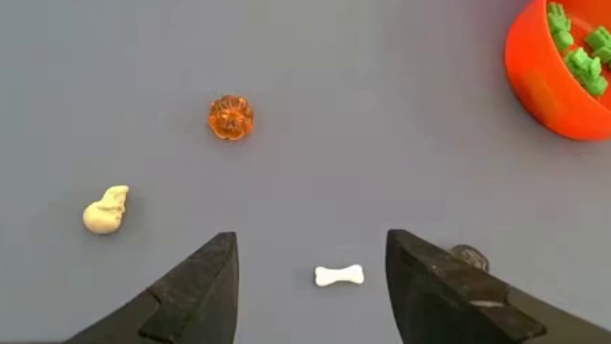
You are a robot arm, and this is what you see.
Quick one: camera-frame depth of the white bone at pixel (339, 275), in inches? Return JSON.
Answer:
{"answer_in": 8.8}
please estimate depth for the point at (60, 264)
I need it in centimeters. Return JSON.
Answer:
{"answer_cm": 18.9}
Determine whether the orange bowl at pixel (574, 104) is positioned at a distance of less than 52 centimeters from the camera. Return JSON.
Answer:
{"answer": true}
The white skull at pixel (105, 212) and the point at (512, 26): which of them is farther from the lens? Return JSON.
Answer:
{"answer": "point at (512, 26)"}
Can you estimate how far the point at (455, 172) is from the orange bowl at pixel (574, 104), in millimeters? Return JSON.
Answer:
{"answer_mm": 75}
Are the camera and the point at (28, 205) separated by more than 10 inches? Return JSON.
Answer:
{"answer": false}
